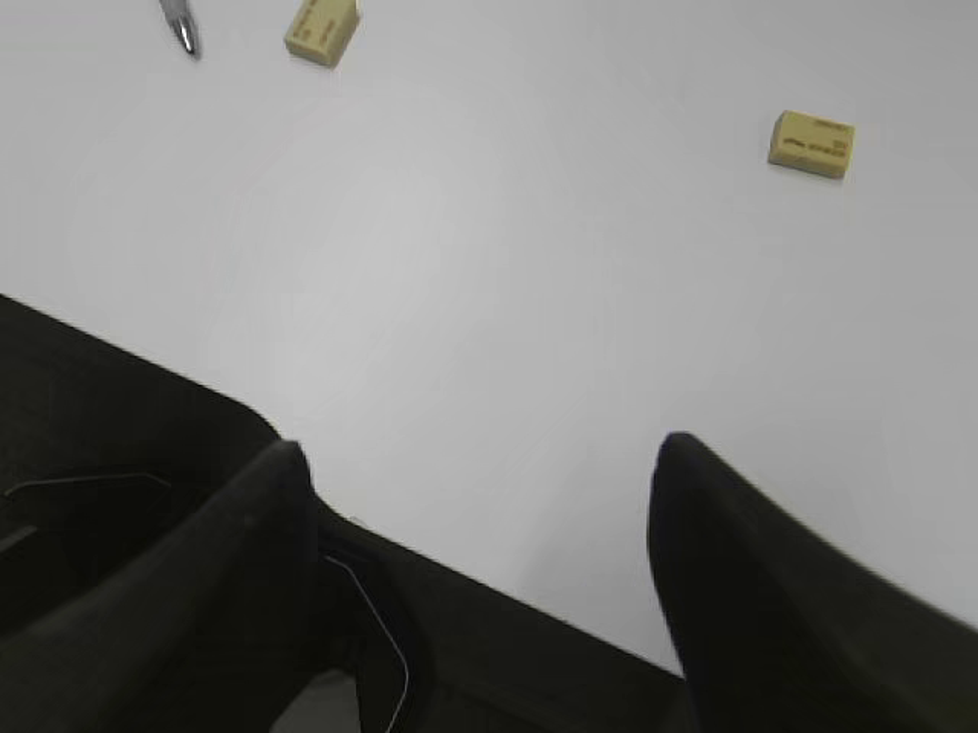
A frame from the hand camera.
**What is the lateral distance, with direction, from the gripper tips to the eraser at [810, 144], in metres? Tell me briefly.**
Probably 0.145 meters right.

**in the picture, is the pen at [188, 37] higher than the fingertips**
Yes.

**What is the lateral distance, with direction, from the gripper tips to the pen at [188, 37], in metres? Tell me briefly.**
Probably 0.129 meters left.

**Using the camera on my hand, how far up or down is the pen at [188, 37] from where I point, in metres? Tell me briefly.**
Roughly 0.056 meters up.

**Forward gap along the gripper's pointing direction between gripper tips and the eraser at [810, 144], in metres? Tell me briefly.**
Estimated 0.227 meters.

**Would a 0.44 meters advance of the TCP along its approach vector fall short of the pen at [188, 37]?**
no

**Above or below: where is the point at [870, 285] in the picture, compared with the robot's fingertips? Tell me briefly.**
The point at [870, 285] appears above the robot's fingertips in the picture.

